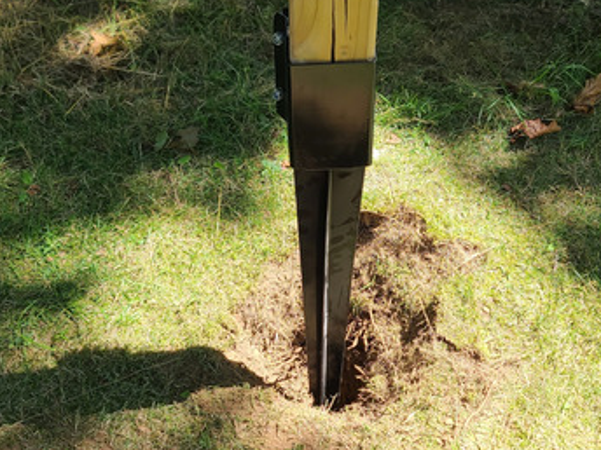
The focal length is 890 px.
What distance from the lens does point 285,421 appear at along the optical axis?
211 centimetres

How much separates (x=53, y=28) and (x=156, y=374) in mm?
1345

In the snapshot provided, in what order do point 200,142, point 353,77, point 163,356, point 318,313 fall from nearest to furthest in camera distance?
point 353,77 < point 318,313 < point 163,356 < point 200,142

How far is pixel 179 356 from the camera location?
7.39 feet

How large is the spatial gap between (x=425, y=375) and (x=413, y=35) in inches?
51.8

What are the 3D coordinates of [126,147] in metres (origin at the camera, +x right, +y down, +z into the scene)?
(-0.53, -0.24, 2.71)

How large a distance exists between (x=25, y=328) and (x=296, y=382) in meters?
0.71

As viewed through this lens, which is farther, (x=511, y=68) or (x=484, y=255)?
(x=511, y=68)

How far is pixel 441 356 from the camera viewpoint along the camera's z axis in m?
2.23

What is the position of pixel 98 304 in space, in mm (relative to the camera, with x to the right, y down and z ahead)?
(-530, 209, 2354)

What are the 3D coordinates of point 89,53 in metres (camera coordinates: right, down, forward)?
(-0.69, -0.56, 2.92)

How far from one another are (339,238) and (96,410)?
824 mm

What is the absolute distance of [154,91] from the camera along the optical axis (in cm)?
284

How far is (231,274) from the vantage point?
2425 mm

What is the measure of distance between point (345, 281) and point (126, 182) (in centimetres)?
102

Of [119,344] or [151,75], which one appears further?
[151,75]

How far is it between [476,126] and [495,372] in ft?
2.96

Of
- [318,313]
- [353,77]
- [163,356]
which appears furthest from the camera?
[163,356]

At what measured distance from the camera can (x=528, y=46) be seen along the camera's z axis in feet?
9.93

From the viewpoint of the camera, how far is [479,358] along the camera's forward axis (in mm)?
2255

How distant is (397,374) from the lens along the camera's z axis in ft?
7.37

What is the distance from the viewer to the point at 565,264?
247cm

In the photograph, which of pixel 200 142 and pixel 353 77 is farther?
pixel 200 142
